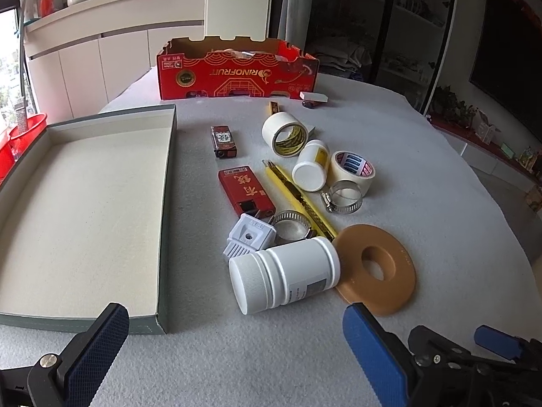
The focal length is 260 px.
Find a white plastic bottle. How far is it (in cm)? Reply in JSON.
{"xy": [284, 274], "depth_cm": 15.0}
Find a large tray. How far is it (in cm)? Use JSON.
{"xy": [69, 238], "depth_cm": 19.4}
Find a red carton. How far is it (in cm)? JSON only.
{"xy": [210, 66], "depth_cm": 36.8}
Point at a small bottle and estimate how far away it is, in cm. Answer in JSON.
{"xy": [309, 172], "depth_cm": 23.6}
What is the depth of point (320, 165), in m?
0.230
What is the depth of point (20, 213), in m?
0.209
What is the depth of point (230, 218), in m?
0.227
